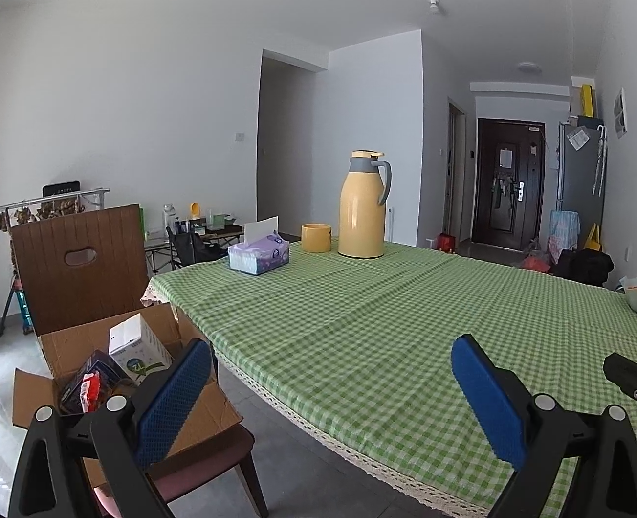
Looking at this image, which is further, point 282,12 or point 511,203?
point 511,203

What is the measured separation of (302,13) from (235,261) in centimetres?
305.6

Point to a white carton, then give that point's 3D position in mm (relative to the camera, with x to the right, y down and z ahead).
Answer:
[138, 350], at (-293, 148, 410)

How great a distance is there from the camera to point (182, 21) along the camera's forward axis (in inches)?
77.75

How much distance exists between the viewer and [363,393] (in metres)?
0.321

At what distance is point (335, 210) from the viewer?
12.515ft

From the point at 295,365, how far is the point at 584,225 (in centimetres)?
333.4

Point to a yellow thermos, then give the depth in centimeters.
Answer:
[363,206], 83.8 centimeters

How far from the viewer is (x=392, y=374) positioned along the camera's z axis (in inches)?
13.93

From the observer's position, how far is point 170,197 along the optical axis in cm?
245.4

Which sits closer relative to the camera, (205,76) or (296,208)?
(205,76)

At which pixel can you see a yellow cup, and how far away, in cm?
[317,237], 92.2 cm

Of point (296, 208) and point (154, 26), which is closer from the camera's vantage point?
point (154, 26)

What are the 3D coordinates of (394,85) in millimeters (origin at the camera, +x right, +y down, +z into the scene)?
(837, -1940, 2887)

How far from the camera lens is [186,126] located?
2405 mm

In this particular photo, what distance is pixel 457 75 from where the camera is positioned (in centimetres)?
341.4

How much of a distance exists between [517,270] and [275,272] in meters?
0.707

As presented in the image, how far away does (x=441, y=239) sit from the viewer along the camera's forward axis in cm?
339.7

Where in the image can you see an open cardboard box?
(197, 411)

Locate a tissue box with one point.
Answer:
(259, 257)

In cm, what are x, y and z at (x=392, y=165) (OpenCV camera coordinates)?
(81.1, -103.8, 315.1)

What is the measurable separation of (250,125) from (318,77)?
4.692ft
